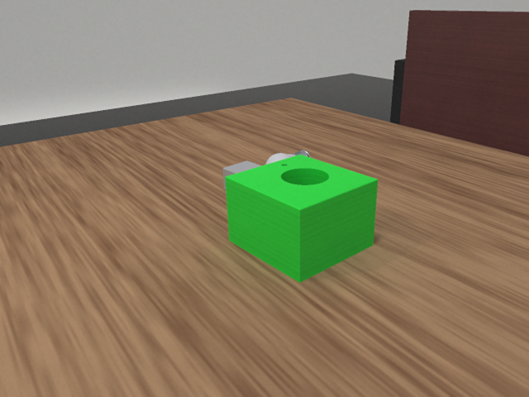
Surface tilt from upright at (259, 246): 0 degrees
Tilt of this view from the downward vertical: 67 degrees
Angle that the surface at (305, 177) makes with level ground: 90 degrees
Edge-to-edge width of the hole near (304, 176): 0.031 m
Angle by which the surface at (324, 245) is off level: 90 degrees
